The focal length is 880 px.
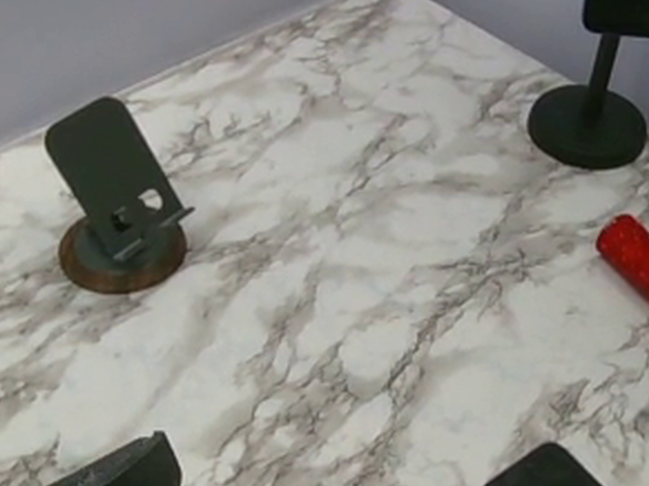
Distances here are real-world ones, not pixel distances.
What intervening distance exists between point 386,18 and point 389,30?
0.021 meters

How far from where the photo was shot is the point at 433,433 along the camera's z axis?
1.903ft

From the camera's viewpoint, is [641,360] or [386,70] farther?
[386,70]

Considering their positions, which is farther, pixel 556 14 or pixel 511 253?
pixel 556 14

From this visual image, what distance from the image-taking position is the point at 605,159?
777mm

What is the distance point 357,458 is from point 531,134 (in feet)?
1.245

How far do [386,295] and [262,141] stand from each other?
21.4cm

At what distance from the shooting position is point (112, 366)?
628 mm

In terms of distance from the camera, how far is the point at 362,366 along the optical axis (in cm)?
62.3

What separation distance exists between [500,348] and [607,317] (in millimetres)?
93

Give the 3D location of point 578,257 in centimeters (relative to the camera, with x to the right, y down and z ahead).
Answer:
(20.8, 1.1, 70.0)

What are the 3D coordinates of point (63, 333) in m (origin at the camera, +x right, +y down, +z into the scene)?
(-0.184, 0.066, 0.652)

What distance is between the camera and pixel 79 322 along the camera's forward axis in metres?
0.658

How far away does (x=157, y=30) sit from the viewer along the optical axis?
34.31 inches

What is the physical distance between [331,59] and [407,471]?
0.477 metres

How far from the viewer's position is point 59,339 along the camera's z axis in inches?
25.45

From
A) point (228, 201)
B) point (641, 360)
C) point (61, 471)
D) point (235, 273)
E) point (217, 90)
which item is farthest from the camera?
point (217, 90)

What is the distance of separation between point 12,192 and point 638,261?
50.6cm

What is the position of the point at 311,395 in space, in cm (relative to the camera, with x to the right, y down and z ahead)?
(-0.9, 10.6, 60.6)

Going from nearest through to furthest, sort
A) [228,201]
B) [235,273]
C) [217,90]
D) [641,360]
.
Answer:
[641,360], [235,273], [228,201], [217,90]

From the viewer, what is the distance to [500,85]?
34.38 inches

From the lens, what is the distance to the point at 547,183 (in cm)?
76.6

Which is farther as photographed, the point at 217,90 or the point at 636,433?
the point at 217,90
